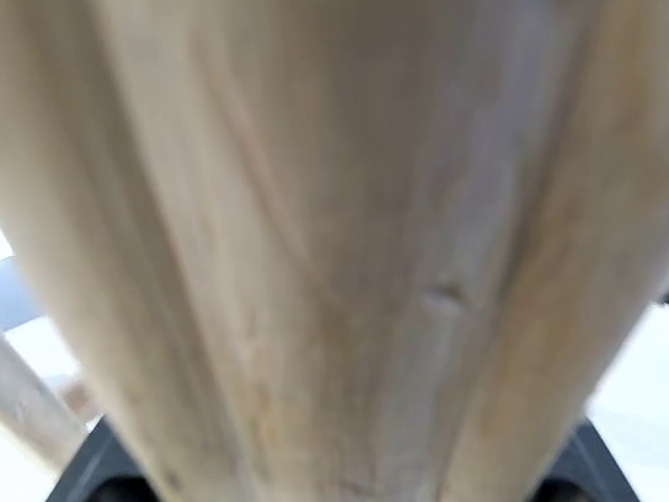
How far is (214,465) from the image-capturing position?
0.052 metres

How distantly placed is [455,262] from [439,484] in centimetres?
3.3

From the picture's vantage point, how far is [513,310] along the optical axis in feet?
0.141

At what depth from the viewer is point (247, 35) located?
0.037 metres

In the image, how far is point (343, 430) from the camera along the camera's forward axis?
48 millimetres

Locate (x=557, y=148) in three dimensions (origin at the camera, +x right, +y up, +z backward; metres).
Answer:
(0.023, 0.011, -0.039)

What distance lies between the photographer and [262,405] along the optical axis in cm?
4.8

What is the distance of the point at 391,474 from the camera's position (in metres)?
0.050

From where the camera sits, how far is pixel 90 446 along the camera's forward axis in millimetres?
55

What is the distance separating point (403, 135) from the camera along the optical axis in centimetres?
3.8

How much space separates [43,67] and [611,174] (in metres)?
0.059

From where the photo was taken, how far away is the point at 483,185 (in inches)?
1.55

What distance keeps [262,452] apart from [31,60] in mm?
52

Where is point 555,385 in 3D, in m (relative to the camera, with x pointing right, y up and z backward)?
(0.028, -0.017, -0.045)

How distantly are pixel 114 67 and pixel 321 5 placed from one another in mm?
21

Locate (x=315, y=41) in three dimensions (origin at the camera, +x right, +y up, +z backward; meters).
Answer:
(-0.002, 0.020, -0.037)
